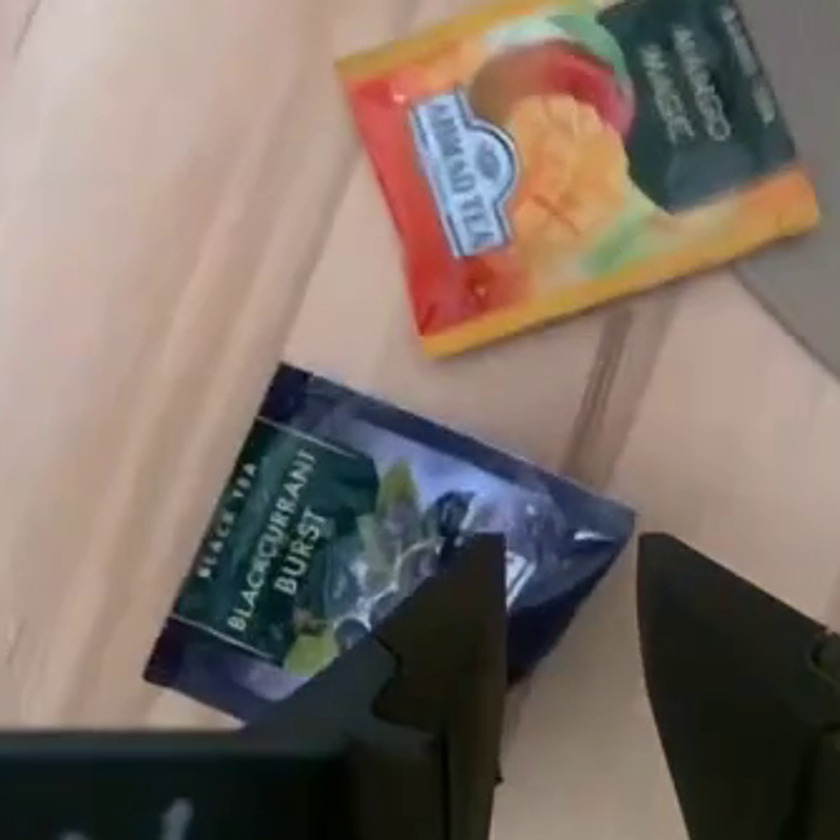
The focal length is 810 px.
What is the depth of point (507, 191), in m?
0.154
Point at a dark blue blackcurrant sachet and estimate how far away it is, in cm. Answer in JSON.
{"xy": [349, 557], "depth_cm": 15.0}
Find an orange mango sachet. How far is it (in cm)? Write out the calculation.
Position in the image: (567, 149)
Endpoints: (383, 202), (763, 73)
Span in pixels = sqrt((763 - 383)**2 + (202 - 73)**2) = 401 px
True span ~ 7.5 cm
Distance from the camera = focal length * true span / span in pixels = 810 * 7.5 / 401 = 15.1 cm
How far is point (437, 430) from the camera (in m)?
0.152
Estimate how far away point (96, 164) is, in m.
0.173
